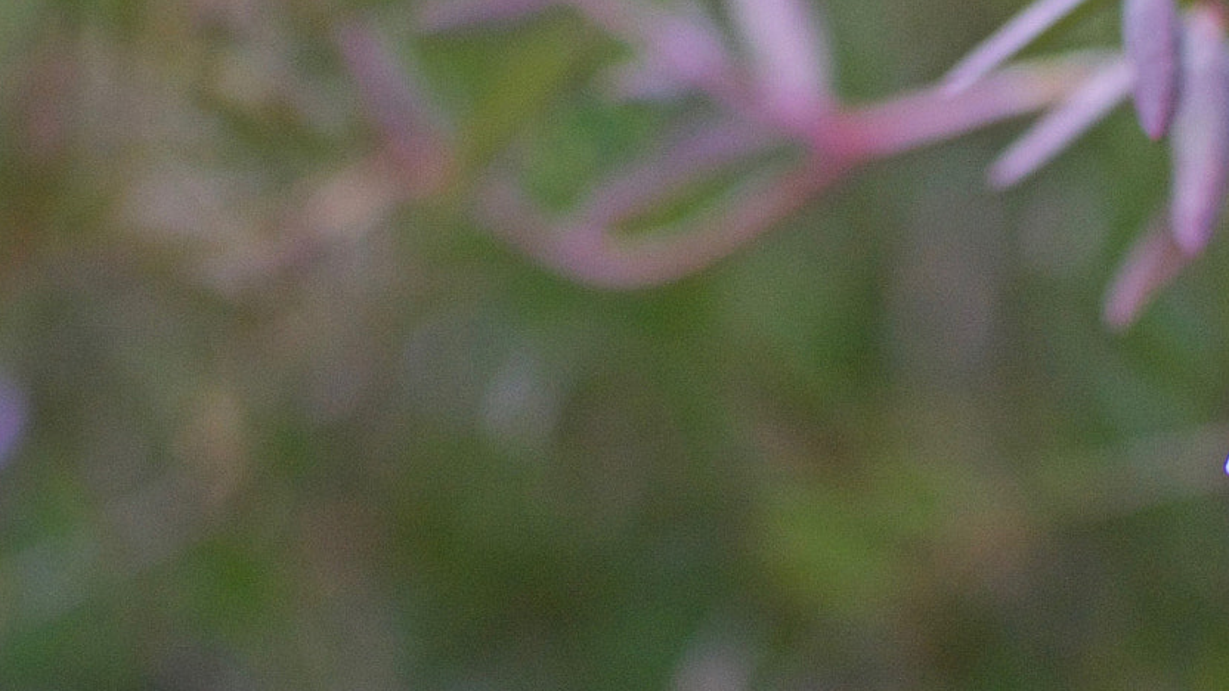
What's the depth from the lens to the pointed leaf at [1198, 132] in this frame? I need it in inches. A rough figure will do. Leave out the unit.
4
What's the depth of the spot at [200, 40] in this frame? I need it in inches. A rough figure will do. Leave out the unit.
6
